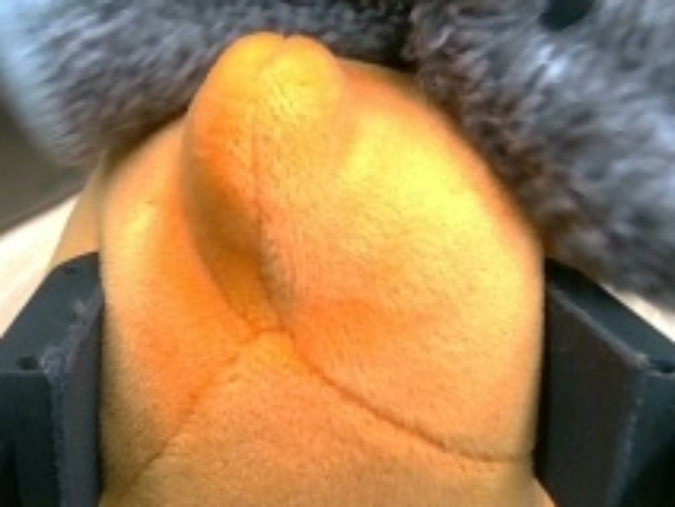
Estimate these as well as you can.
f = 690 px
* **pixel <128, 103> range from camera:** 3.4in
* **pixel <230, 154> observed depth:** 2.8in
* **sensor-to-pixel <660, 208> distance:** 3.5in
